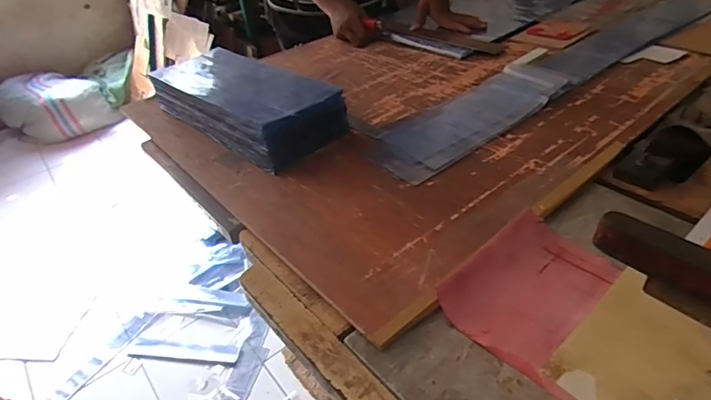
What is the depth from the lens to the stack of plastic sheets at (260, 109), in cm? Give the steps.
Opposite edges: (150, 73), (341, 136)
Actual span across the view ≈ 35.2 cm
Span in pixels = sqrt((341 - 150)^2 + (136 - 73)^2) = 201 px
Focal length ≈ 460 px
Distance = focal length * actual span / span in pixels = 460 * 35.2 / 201 = 80.6 cm
